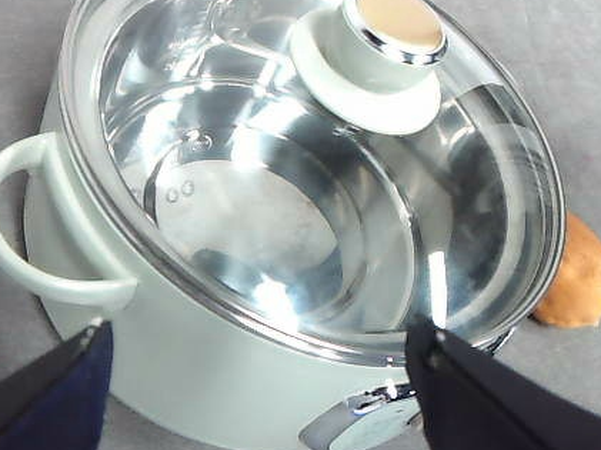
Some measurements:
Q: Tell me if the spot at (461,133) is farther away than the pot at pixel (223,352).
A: yes
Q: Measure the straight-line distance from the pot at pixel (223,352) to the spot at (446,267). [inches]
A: 6.0 in
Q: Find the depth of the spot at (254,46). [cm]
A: 35.9 cm
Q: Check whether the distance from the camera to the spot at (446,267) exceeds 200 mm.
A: yes
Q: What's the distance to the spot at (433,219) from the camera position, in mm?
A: 377 mm
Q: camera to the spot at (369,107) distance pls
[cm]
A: 25.5 cm
